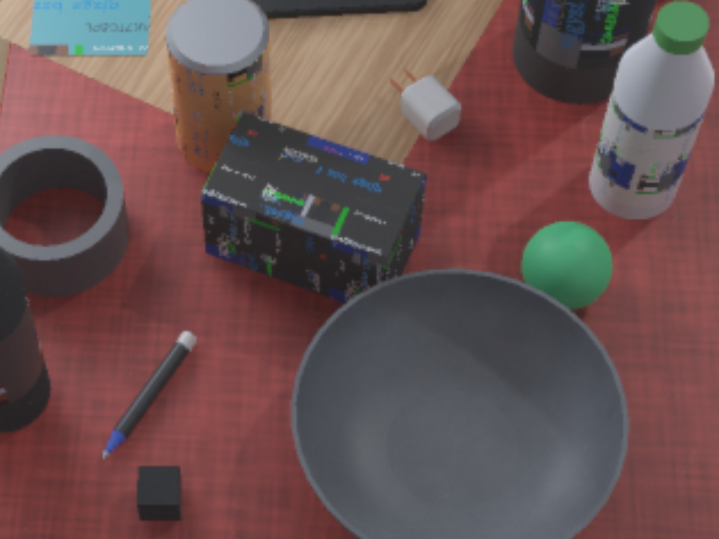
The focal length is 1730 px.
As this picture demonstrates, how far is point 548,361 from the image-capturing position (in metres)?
1.097

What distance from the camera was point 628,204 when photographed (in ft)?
3.813

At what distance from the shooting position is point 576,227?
43.70 inches

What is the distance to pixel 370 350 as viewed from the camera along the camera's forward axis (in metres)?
1.099

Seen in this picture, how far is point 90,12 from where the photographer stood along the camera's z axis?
1.252 metres

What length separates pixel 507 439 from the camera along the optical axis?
3.570 ft

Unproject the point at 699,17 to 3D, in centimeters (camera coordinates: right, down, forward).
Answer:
(19.8, -14.7, 104.3)

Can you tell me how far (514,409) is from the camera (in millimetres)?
1098

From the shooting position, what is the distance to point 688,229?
1174 mm

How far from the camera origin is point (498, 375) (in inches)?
43.59
